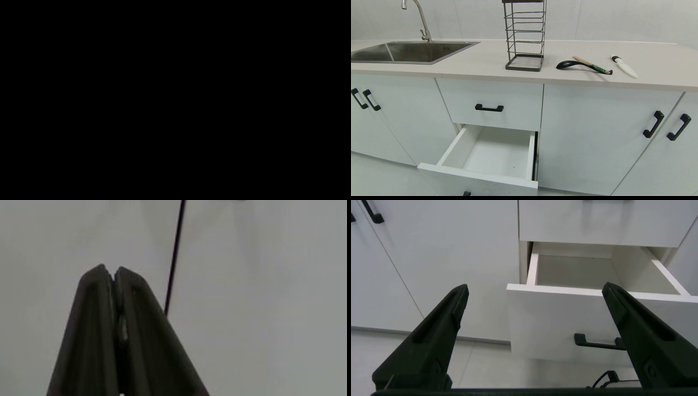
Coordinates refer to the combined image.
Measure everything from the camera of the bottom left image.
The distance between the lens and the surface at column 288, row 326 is 48 cm.
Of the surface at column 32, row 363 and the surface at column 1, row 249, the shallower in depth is the surface at column 1, row 249.
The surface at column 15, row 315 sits 44 cm from the camera.
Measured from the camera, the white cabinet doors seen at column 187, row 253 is 41 cm away.
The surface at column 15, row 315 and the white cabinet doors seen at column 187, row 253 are 20 cm apart.
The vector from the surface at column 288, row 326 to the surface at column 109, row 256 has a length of 21 cm.
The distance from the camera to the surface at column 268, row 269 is 43 cm.
